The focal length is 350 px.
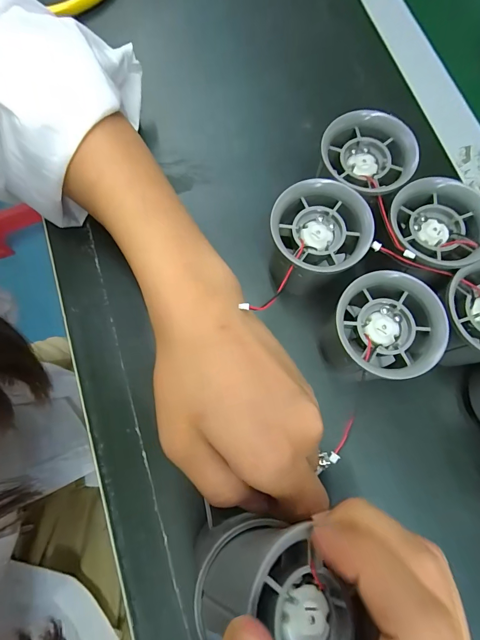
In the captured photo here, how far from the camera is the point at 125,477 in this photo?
7.97 inches

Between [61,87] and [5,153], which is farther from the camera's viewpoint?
[5,153]

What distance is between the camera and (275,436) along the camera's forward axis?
0.431 ft

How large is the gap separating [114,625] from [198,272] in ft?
1.14

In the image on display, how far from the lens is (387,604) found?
0.286ft

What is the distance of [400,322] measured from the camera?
0.614 ft

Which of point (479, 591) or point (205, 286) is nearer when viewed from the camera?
point (205, 286)

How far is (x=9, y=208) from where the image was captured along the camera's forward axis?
0.90 m

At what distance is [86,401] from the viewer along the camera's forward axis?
0.21 m

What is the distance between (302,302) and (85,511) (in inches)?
11.61

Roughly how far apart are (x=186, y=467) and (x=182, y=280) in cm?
8.1

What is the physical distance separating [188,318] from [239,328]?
0.02 meters

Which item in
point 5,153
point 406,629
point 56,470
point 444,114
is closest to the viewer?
point 406,629

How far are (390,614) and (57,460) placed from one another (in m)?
0.30

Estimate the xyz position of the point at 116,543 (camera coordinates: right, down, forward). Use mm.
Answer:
(-69, 125, 194)

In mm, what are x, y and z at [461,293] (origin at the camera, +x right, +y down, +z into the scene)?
(120, -15, 188)

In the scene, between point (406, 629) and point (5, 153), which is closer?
point (406, 629)

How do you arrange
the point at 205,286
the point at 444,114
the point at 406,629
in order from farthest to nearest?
the point at 444,114
the point at 205,286
the point at 406,629

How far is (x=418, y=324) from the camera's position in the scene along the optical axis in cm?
18.3

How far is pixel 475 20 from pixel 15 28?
68.1 centimetres

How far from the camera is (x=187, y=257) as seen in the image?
169 millimetres

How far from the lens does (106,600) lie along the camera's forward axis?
12.57 inches

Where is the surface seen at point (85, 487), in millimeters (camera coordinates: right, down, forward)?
(-152, 165, 342)
